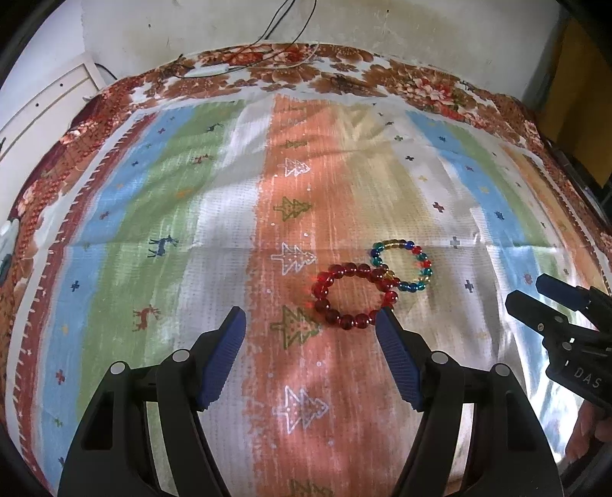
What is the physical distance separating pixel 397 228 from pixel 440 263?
0.207ft

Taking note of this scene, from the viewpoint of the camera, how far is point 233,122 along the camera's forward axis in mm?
364

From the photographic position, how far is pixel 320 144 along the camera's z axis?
1.122ft

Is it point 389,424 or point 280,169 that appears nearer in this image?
point 389,424

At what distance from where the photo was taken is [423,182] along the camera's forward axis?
30.8 centimetres

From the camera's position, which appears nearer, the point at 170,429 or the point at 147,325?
the point at 170,429

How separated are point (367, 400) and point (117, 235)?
325 millimetres

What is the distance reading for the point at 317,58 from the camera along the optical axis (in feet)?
1.906

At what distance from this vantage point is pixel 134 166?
0.296 metres

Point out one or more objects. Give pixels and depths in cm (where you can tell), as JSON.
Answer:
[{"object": "floral bedspread", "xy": [344, 65], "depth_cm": 57.1}, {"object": "white panel", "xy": [46, 103]}, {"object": "red bead bracelet", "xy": [354, 296]}, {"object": "multicoloured bead bracelet", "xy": [404, 266]}, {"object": "striped cloth", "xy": [230, 214], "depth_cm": 24.9}]

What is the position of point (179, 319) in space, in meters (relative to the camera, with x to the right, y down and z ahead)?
(-0.116, 0.060, 0.179)

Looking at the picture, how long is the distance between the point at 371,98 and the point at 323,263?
0.494 m

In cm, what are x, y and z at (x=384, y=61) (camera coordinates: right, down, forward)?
(25.9, -66.9, 58.9)

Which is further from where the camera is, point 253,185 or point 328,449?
point 253,185

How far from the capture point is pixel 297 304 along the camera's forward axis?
0.663ft

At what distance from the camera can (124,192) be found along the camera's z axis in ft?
0.862

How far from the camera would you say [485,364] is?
0.172 meters

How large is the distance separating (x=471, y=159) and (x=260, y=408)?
552 mm
